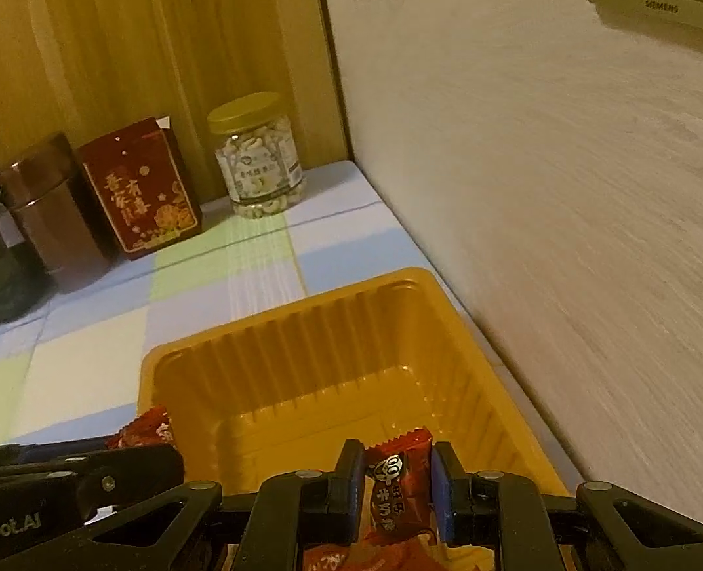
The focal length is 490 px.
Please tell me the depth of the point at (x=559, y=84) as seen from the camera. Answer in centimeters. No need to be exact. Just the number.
19
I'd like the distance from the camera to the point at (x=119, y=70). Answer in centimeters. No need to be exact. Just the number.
55
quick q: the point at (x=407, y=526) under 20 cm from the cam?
yes
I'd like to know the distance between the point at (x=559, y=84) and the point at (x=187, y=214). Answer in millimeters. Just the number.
503
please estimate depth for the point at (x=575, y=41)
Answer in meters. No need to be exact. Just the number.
0.17
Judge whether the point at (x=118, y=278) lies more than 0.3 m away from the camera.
yes
